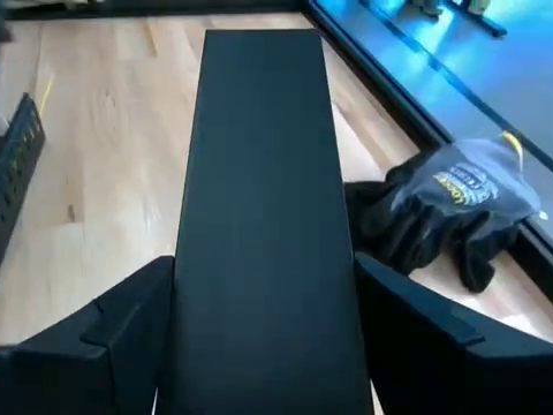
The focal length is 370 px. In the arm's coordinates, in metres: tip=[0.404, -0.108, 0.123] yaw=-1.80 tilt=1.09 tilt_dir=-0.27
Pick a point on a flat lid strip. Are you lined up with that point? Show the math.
Flat lid strip: at (263, 197)
Going straight down, the gripper lands at: (262, 271)
Offset right in the picture ≈ -0.001 m
Offset up in the picture ≈ 0.014 m
Picture right, in the arm's axes = (cos(yaw), sin(yaw)) = (cos(-1.80), sin(-1.80)) = (-0.227, -0.974)
Picture up, in the arm's axes = (-sin(yaw), cos(yaw)) = (0.974, -0.227)
Move = offset right × picture right + offset up × picture up = -0.001 × (-0.227, -0.974) + 0.014 × (0.974, -0.227) = (0.014, -0.002) m
Goal = tip + move = (0.404, -0.108) + (0.014, -0.002) = (0.418, -0.110) m
Length of the move = √(0.014² + (-0.002)²) = 0.014 m
Lined up (within 0.02 m)? 0.014 < 0.02, so yes
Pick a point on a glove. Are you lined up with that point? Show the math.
Glove: at (456, 208)
Going straight down, the gripper lands at: (262, 271)
Offset right in the picture ≈ 0.169 m
Offset up in the picture ≈ 0.126 m
Picture right, in the arm's axes = (cos(yaw), sin(yaw)) = (cos(-1.80), sin(-1.80)) = (-0.227, -0.974)
Picture up, in the arm's axes = (-sin(yaw), cos(yaw)) = (0.974, -0.227)
Move = offset right × picture right + offset up × picture up = 0.169 × (-0.227, -0.974) + 0.126 × (0.974, -0.227) = (0.084, -0.193) m
Goal = tip + move = (0.404, -0.108) + (0.084, -0.193) = (0.488, -0.301) m
Length of the move = √(0.084² + (-0.193)²) = 0.210 m
Lined up (within 0.02 m)? 0.210 ≥ 0.02, so no
